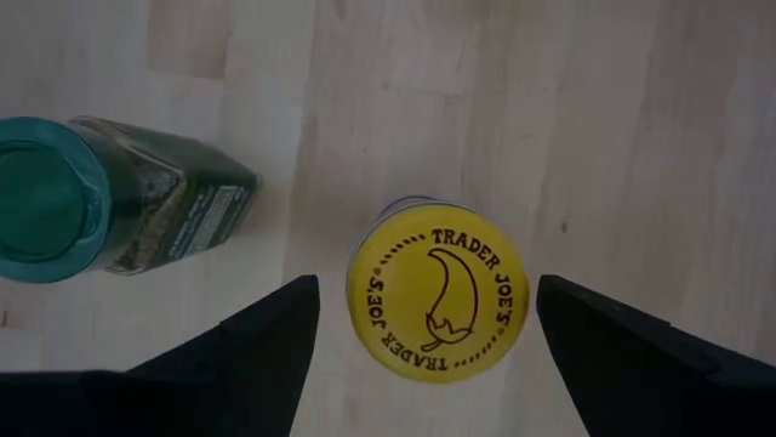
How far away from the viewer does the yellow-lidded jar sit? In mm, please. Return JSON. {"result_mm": 102}
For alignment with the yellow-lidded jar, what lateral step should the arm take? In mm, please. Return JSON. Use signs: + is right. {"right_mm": 2}
